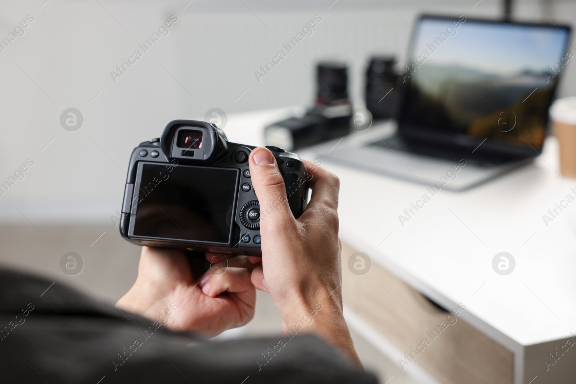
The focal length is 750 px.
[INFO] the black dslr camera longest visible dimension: 5 in
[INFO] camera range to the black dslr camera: 22 in
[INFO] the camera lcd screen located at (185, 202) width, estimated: 3 in
